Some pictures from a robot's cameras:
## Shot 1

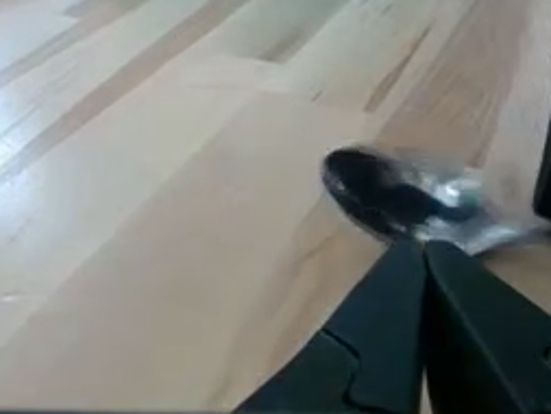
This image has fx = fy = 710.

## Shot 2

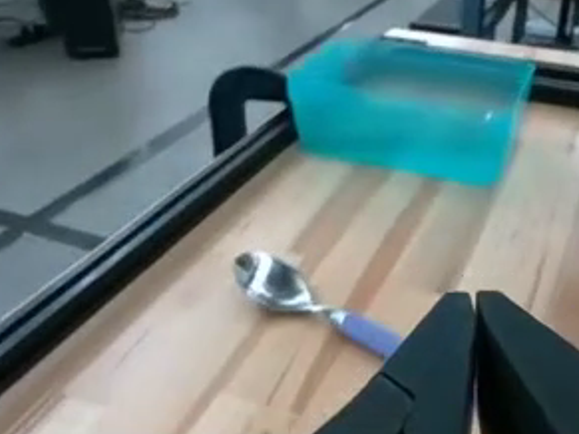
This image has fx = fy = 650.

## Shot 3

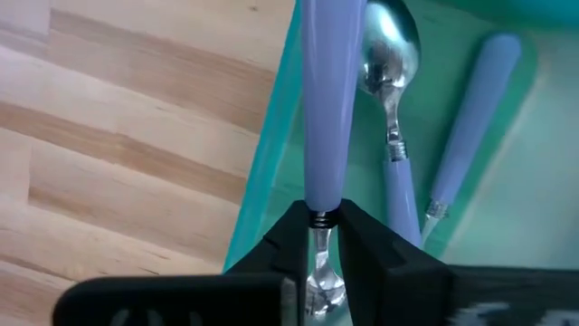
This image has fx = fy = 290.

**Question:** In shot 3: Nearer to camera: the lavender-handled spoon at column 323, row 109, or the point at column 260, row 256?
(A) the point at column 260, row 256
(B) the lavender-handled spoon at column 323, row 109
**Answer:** (A)

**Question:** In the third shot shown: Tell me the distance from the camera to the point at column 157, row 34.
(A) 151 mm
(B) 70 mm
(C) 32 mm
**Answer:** (A)

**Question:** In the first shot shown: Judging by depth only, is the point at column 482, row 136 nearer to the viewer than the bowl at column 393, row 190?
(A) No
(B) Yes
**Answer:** (A)

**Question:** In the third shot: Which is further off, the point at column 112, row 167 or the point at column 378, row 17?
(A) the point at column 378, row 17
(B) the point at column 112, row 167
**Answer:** (B)

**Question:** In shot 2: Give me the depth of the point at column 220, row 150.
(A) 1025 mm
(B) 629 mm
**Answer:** (B)

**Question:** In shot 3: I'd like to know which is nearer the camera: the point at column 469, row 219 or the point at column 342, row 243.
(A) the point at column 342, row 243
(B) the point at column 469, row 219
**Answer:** (A)

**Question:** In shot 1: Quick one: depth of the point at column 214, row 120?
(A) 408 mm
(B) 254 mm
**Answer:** (B)

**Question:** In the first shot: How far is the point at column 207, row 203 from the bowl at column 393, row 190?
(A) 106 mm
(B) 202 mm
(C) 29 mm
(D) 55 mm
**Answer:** (D)

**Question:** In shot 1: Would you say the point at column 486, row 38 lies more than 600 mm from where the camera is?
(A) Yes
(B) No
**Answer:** (B)

